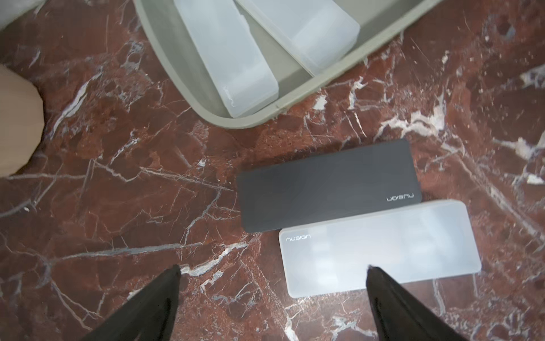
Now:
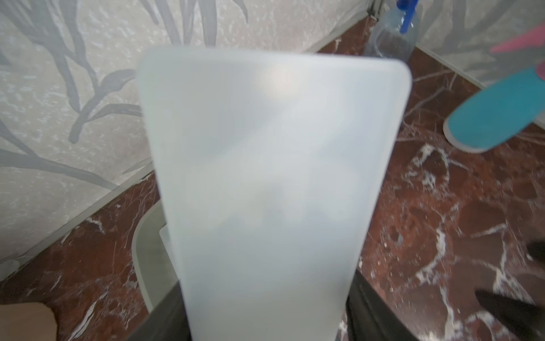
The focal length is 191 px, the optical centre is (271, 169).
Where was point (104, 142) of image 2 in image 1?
out of view
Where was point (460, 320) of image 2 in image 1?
out of view
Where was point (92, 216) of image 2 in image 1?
out of view
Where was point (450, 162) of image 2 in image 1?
out of view
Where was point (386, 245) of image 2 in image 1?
[487, 38]
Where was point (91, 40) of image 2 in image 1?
out of view
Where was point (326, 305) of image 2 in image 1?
moved
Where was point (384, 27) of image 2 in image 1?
out of view
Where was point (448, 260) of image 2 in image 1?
out of view
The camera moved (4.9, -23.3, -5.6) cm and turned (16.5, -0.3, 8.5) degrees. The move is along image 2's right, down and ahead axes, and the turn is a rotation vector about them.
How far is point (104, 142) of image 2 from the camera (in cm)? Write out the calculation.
In image 1: out of view, so can't triangulate
Depth by eye: about 37.7 cm
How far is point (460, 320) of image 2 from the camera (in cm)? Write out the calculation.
In image 1: out of view, so can't triangulate
Depth by eye: about 27.7 cm
